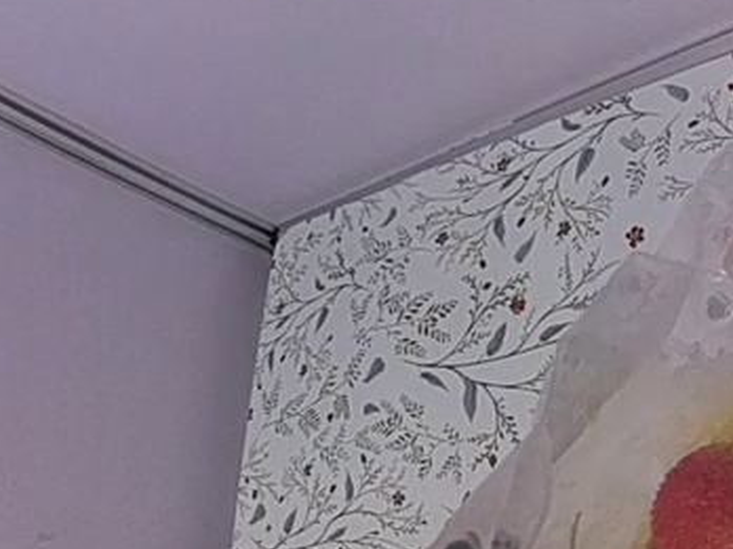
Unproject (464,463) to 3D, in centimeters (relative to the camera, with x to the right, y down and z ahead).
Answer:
(7.7, 15.7, 57.6)

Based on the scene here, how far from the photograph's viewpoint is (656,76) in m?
0.55

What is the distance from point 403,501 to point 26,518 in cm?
40.5

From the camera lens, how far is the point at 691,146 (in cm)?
50.7

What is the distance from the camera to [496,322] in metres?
0.60

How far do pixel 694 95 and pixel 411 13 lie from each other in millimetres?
244

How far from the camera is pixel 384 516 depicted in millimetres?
623

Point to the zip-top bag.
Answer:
[725, 310]

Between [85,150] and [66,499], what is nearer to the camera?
[66,499]

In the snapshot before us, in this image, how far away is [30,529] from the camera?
68.2 cm

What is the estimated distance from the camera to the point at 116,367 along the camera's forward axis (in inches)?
31.54

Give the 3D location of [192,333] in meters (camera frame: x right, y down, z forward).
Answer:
(-0.217, 0.075, 0.882)

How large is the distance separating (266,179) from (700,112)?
0.52 metres

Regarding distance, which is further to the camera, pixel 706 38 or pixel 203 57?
pixel 203 57

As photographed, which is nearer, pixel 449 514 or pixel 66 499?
pixel 449 514

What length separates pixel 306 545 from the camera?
687mm

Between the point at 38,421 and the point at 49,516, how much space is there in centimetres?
10.2

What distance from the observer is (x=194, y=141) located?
0.80 m
